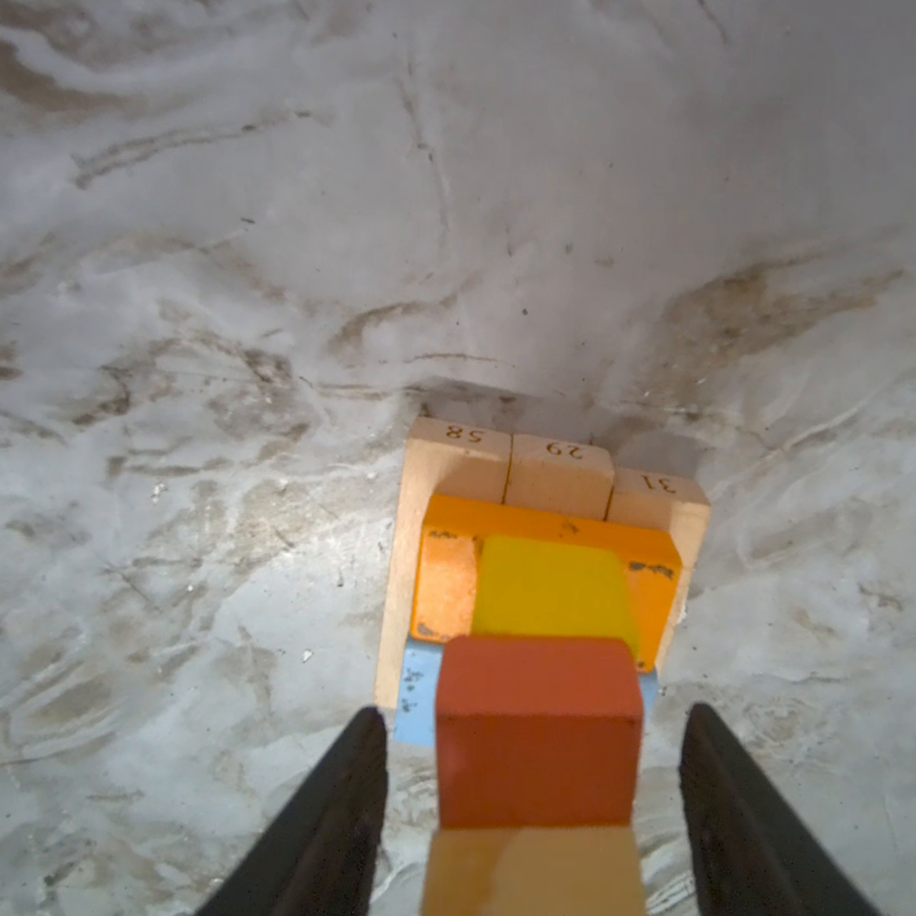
> gap between jaw tips and the red cube at pixel (x=539, y=734), in cm? Round it.
2
